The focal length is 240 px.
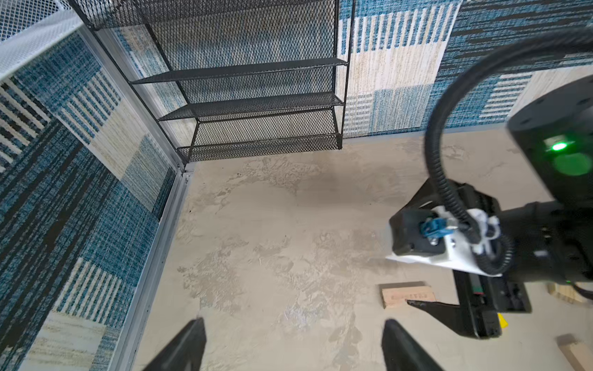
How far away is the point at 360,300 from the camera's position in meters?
0.38

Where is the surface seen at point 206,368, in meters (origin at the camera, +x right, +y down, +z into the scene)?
(-0.131, 0.248, 0.354)

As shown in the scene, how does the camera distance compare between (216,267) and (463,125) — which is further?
(463,125)

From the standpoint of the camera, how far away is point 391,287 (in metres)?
0.39

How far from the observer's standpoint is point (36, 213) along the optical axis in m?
0.31

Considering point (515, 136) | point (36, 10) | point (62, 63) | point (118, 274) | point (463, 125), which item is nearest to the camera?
point (515, 136)

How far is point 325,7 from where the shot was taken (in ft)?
1.31

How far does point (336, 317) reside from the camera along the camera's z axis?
374 mm

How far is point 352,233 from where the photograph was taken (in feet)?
1.47

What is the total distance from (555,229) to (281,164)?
45.8 cm

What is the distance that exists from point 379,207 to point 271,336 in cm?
28.7

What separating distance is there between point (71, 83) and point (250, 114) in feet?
1.01

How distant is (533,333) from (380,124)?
1.431 feet

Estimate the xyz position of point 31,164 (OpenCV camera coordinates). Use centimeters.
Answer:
(-35.2, -2.6, 30.7)

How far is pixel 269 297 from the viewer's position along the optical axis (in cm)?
40.0

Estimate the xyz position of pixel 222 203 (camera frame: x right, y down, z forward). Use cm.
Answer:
(-16.3, 3.5, 51.9)

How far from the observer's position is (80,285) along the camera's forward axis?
0.37 meters

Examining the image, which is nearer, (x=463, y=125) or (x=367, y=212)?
(x=367, y=212)

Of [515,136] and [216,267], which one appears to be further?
[216,267]

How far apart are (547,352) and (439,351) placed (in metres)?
0.14

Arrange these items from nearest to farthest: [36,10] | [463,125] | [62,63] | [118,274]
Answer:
[36,10] → [62,63] → [118,274] → [463,125]

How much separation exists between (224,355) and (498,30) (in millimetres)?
714

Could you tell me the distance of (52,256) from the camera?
0.33 metres
